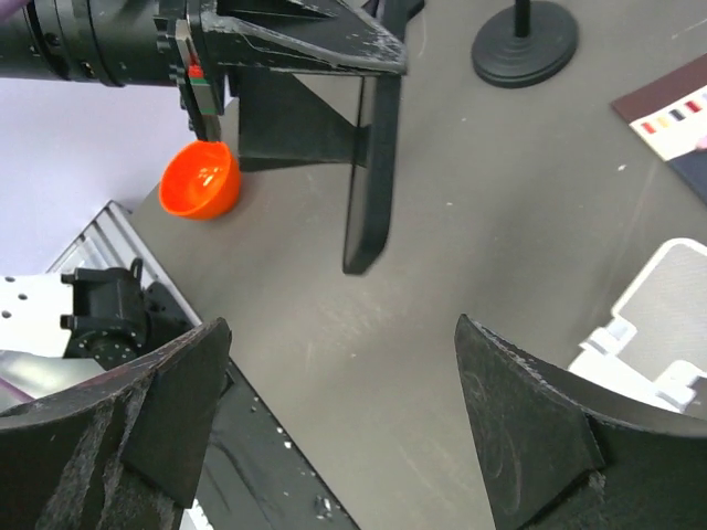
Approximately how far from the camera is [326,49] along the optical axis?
0.171 m

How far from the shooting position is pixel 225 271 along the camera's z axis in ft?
1.781

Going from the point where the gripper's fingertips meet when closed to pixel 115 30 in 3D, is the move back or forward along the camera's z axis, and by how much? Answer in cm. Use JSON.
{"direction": "forward", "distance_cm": 3.8}

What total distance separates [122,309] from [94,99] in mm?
355

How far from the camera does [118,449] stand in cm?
8.0

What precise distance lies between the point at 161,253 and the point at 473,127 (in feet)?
1.447

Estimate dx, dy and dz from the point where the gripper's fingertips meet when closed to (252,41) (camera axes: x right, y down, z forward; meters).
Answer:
(-0.034, -0.105, 0.010)

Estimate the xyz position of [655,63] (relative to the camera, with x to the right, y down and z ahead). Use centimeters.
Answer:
(29.7, -20.2, 42.0)

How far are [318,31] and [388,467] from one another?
1.136ft

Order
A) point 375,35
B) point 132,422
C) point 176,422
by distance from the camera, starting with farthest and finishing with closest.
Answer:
point 375,35 → point 176,422 → point 132,422

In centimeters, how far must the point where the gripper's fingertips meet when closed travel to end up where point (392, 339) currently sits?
28.3

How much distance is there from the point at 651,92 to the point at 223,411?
1.762ft

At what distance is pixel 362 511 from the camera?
377 mm

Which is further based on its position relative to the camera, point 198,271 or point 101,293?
point 198,271

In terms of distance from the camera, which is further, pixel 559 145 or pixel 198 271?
pixel 198 271

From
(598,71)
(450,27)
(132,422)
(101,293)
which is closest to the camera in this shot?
(132,422)

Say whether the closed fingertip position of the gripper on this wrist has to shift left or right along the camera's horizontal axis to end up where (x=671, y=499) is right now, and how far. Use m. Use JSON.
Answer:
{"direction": "right", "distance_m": 0.045}

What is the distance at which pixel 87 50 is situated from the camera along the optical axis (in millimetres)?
191

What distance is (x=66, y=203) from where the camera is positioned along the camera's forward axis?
0.650 meters

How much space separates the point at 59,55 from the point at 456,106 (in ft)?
1.322

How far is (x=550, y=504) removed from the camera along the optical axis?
0.266 feet

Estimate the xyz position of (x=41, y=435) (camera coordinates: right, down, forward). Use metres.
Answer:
(-0.044, 0.023, 0.060)

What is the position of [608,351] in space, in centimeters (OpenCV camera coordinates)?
(17.6, 5.7, 29.7)

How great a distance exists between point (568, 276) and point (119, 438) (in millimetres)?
382

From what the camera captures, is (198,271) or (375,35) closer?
(375,35)

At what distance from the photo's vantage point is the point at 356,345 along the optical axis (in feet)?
1.434

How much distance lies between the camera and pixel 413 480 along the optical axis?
0.370 meters
